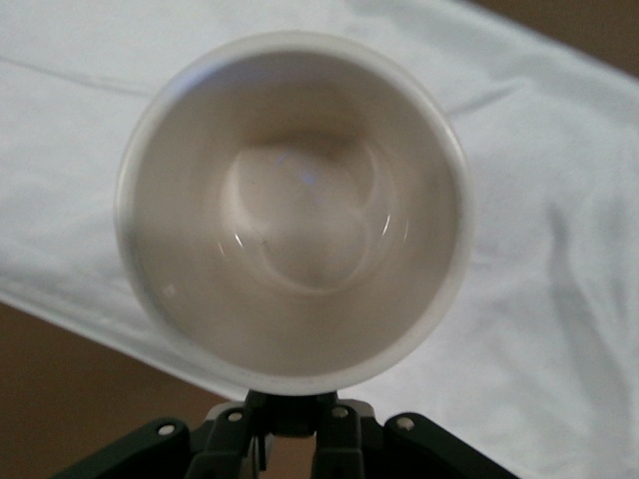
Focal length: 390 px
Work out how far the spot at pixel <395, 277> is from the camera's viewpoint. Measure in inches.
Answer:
6.1 in
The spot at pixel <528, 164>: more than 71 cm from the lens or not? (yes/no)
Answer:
no
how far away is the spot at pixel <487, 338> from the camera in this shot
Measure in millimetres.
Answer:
311 mm
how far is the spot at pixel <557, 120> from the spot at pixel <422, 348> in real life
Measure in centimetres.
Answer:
20.5 cm
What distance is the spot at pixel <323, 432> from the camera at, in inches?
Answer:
4.2 in
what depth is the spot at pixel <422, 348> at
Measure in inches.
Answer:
12.3 in
